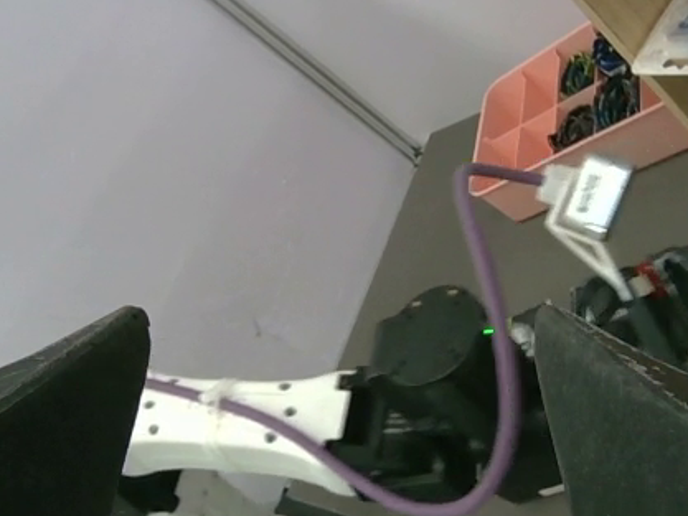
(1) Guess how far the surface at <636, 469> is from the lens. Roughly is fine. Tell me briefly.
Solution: The surface at <636, 469> sits 98 mm from the camera.
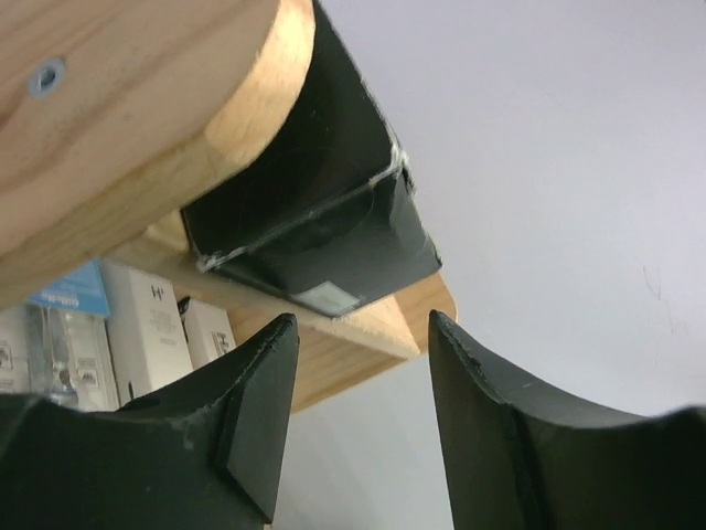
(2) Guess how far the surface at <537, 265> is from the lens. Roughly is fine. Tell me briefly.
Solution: The surface at <537, 265> sits 594 mm from the camera.
